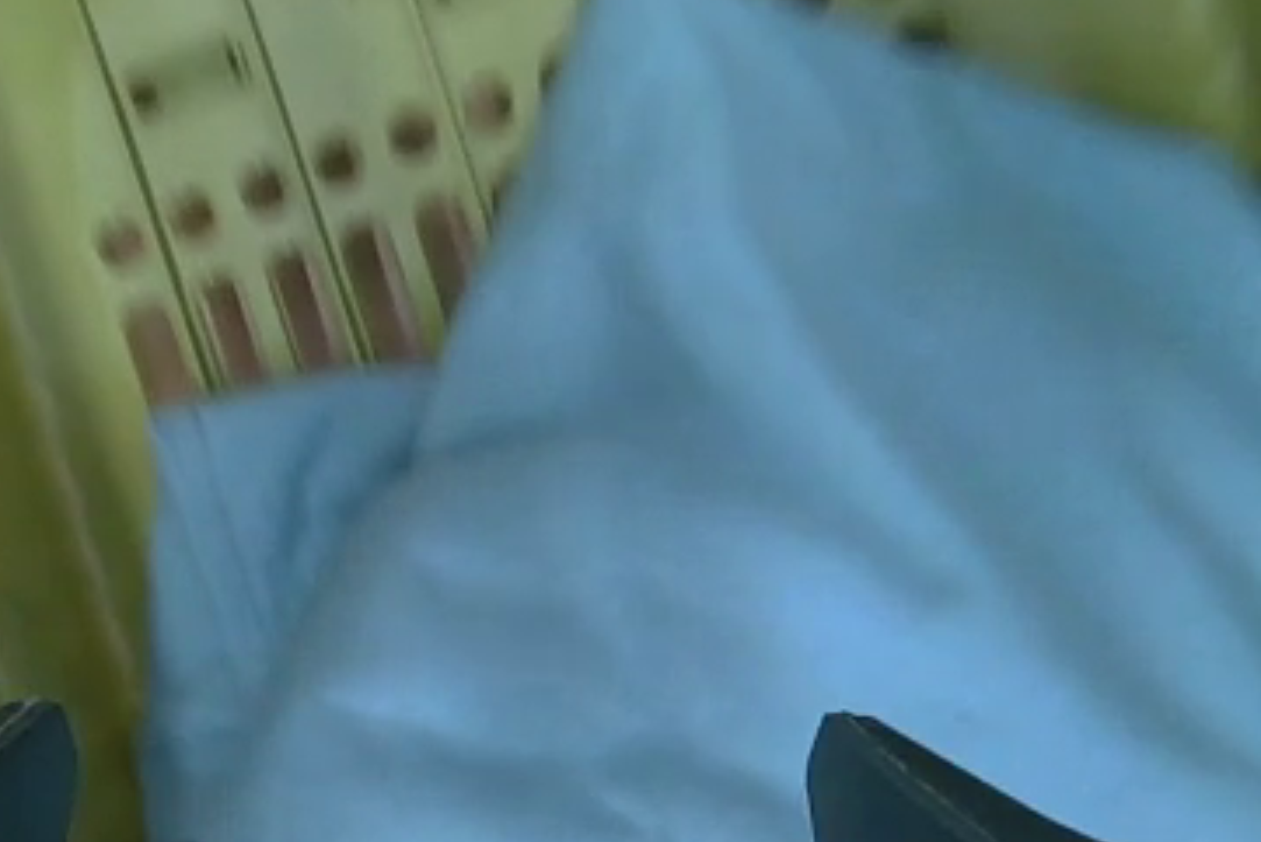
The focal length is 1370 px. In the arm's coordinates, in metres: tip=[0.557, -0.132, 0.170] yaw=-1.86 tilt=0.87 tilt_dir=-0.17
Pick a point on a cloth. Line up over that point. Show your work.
Cloth: at (906, 389)
Spot straight below the gripper: (496, 681)
Offset right in the picture ≈ 0.064 m
Offset up in the picture ≈ 0.046 m
Picture right, in the arm's axes = (cos(yaw), sin(yaw)) = (cos(-1.86), sin(-1.86)) = (-0.285, -0.958)
Picture up, in the arm's axes = (-sin(yaw), cos(yaw)) = (0.958, -0.285)
Move = offset right * picture right + offset up * picture up = 0.064 * (-0.285, -0.958) + 0.046 * (0.958, -0.285) = (0.026, -0.074) m
Goal = tip + move = (0.557, -0.132) + (0.026, -0.074) = (0.583, -0.206) m
Length of the move = sqrt(0.026^2 + (-0.074)^2) = 0.078 m
Already lined up (within 0.02 m)? 0.078 >= 0.02, so no
